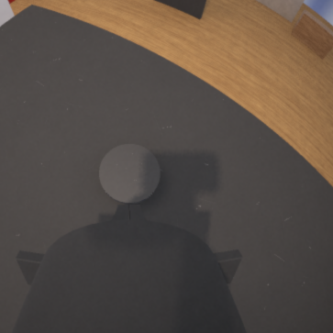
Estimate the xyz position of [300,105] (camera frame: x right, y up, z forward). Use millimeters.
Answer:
(1163, 483, 1510)

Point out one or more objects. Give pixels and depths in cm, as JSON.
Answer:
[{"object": "cap", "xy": [129, 173], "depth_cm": 18.5}]

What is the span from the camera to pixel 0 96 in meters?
0.195

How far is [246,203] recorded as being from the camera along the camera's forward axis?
0.684ft

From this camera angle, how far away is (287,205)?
0.711 feet

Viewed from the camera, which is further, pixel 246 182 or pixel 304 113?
pixel 304 113

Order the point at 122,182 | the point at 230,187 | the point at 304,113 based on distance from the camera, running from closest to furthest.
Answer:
1. the point at 122,182
2. the point at 230,187
3. the point at 304,113

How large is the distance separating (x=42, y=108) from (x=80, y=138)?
0.062m

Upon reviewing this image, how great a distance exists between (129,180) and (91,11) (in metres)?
2.027

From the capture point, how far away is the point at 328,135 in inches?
58.52

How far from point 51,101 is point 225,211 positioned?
0.223 m

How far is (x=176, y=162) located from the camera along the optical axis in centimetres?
20.8

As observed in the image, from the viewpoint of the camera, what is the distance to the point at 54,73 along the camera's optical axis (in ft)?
0.712

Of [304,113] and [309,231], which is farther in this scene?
[304,113]

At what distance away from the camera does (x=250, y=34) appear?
169.8 centimetres

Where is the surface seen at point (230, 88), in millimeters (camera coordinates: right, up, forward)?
(478, 542, 1405)

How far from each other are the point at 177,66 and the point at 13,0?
2.793m

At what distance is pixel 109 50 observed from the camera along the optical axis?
0.240 metres
